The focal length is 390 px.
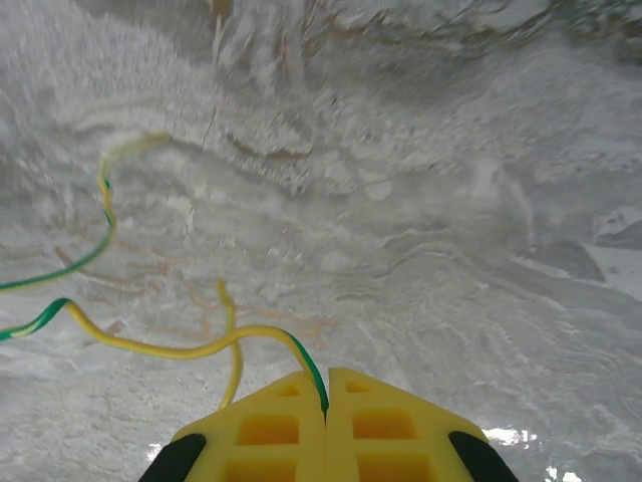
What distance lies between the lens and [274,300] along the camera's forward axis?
0.18 metres

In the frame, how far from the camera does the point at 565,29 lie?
16.3cm

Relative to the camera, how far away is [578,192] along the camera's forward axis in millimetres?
161

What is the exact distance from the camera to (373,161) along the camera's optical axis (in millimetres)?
173

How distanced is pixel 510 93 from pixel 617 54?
0.145 feet

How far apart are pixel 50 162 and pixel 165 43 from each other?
0.08m

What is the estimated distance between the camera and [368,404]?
0.07 meters

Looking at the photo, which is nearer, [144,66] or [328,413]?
[328,413]

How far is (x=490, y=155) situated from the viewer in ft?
0.55

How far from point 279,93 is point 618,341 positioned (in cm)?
17.9

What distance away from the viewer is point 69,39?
7.68 inches

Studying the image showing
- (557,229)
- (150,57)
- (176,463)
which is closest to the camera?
(176,463)

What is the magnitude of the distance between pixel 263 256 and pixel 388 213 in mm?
60

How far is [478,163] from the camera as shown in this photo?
0.547 ft

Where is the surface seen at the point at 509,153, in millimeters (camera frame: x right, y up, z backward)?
(79, 37, -165)

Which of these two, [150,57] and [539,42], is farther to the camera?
[150,57]

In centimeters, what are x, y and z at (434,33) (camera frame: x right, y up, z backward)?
(4.9, 9.1, -17.0)

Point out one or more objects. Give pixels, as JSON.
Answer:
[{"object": "yellow-green cable", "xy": [150, 348]}]
